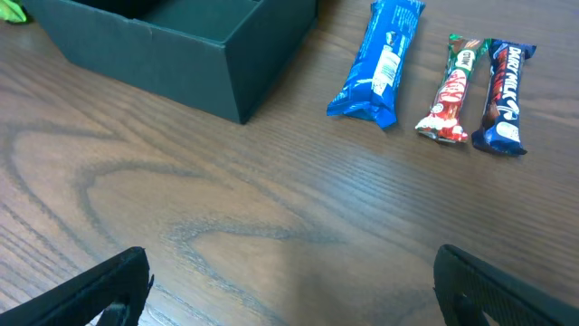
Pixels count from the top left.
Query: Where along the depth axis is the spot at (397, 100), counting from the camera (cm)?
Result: Around 26.5 centimetres.
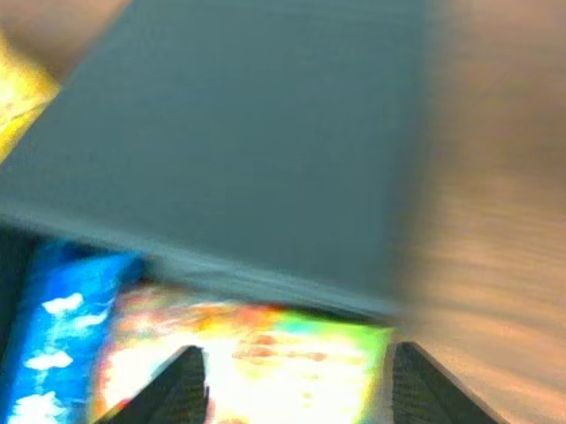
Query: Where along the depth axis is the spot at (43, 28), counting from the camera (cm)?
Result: Around 30.6 centimetres.
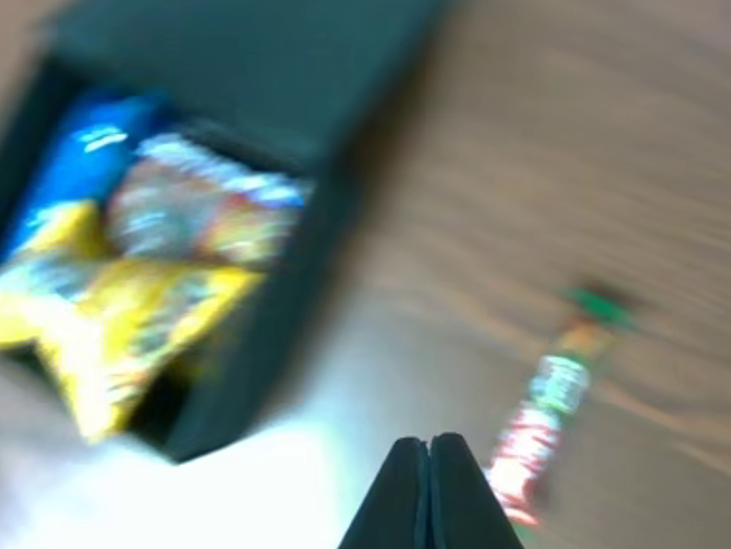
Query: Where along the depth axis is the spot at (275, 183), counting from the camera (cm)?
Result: Around 38.4 centimetres.
